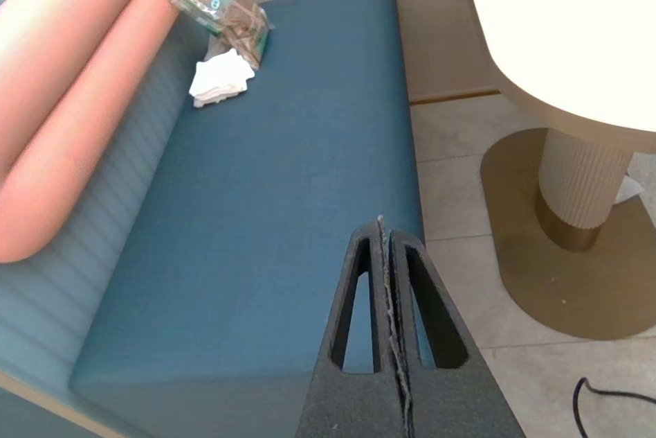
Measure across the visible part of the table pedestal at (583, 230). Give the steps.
Physical span ≈ 38.1 cm
Edges: (499, 262), (643, 208)
Span in the image = sqrt((643 - 499)^2 + (262 - 208)^2) = 154 px
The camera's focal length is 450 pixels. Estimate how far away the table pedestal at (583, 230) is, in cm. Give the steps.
Depth = focal length * physical span / span in the image = 450 * 38.1 / 154 = 111.3 cm
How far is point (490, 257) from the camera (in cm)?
109.3
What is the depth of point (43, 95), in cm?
66.4
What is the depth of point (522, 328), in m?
0.967
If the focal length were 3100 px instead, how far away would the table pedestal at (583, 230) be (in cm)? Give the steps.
Depth = focal length * physical span / span in the image = 3100 * 38.1 / 154 = 766.9 cm
